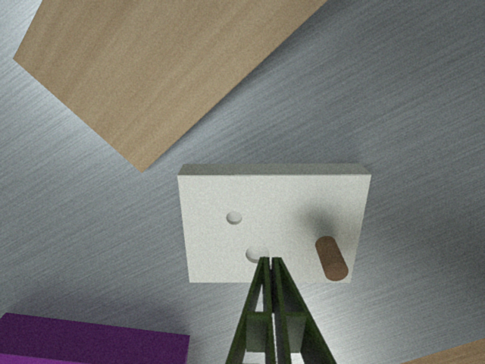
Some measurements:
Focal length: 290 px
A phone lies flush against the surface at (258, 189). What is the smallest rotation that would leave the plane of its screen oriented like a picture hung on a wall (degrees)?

90

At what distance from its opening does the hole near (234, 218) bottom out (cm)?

0.4

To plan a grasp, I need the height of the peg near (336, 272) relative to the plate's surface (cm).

2.4

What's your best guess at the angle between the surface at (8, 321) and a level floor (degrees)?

90

